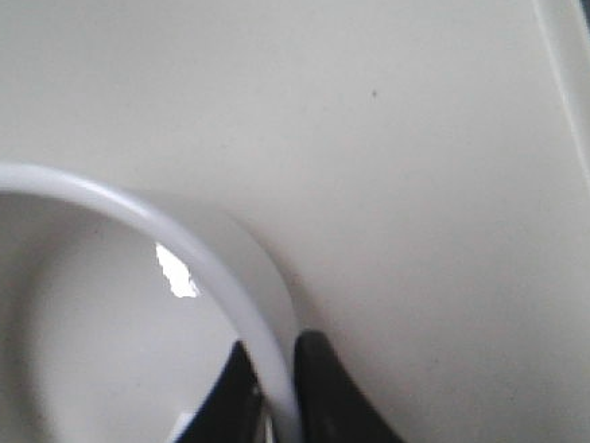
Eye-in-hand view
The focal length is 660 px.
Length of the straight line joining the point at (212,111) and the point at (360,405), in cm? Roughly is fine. Roughly 14 centimeters in a straight line.
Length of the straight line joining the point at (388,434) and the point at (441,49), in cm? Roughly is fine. Roughly 17 centimeters in a straight line.
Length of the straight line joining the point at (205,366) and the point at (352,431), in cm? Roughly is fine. Roughly 11 centimeters in a straight line.
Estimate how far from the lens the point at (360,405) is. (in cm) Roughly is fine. Roughly 9 centimeters.
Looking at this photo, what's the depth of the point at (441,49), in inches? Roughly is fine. Around 9 inches.
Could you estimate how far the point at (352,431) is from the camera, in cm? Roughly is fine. It's 8 centimeters away.
